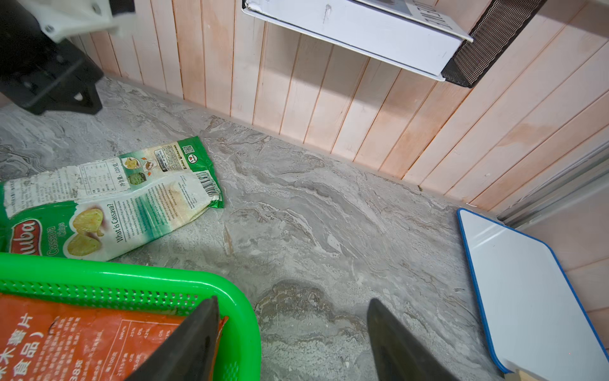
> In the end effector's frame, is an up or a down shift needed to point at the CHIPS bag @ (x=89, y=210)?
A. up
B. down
B. down
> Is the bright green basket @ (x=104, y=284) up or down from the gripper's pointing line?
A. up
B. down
B. down
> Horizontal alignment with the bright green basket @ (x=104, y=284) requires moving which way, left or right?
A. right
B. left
B. left
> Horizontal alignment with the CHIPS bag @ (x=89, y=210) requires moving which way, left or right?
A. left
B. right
A. left
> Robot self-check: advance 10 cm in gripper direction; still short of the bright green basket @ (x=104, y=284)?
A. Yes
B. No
B. No
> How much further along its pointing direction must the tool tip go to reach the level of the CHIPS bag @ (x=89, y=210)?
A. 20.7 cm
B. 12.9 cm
A. 20.7 cm
